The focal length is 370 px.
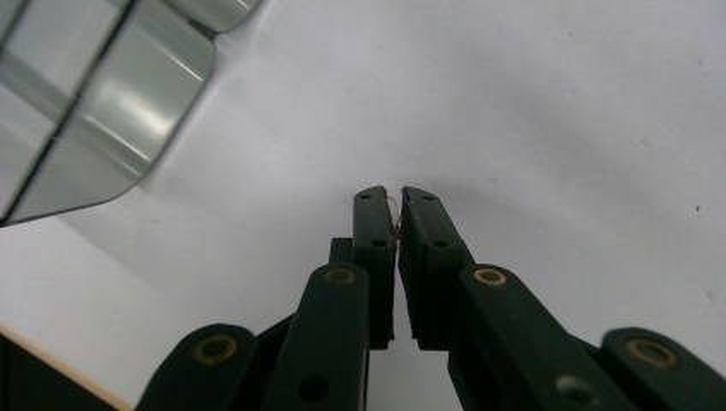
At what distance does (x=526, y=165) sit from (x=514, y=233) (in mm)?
22

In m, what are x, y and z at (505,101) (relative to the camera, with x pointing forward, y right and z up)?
(0.111, 0.043, 0.031)

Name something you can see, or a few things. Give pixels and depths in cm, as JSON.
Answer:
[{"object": "box", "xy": [95, 103], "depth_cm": 11.8}]

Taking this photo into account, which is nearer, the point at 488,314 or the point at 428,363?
the point at 488,314

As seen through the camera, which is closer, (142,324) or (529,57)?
(529,57)

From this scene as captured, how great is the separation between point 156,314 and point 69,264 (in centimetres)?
3.5

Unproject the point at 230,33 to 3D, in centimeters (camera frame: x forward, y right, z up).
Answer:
(11.3, -4.0, 5.3)

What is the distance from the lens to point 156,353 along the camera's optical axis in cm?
13.2

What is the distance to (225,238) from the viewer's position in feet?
0.405

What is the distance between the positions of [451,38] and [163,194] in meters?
0.104

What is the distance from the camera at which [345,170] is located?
11.7 centimetres

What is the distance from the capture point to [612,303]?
11.8 cm

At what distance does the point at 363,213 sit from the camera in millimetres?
87

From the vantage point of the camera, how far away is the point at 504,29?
0.108 metres

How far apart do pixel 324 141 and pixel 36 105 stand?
0.094 meters

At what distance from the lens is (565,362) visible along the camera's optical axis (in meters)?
0.050

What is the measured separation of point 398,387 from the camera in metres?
0.129
